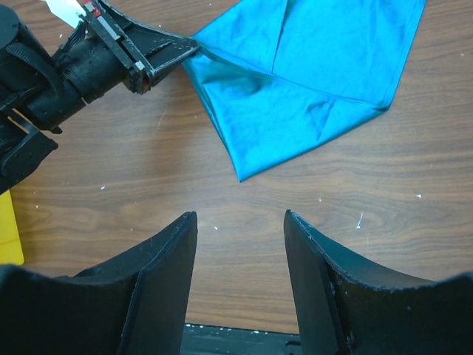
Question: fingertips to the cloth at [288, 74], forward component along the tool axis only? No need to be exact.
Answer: About 12 in.

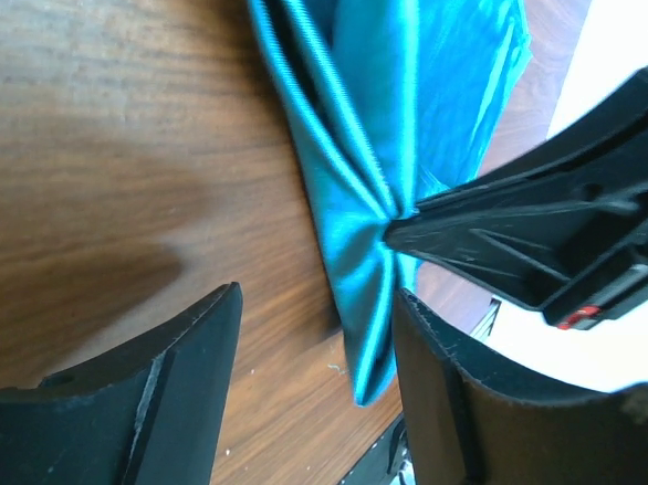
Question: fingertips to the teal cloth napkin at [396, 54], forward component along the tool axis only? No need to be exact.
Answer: About 2 in.

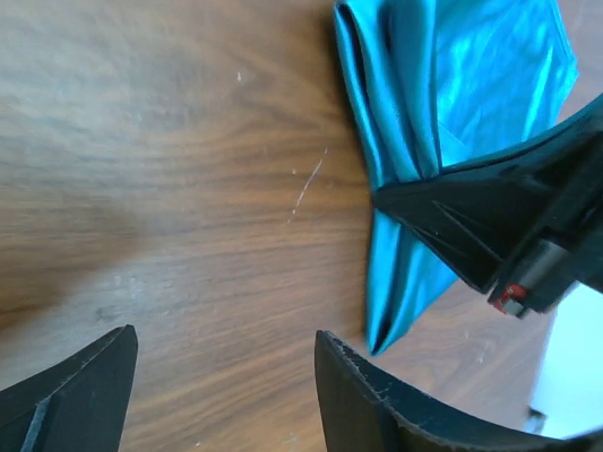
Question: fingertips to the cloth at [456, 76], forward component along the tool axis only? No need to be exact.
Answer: About 8 in.

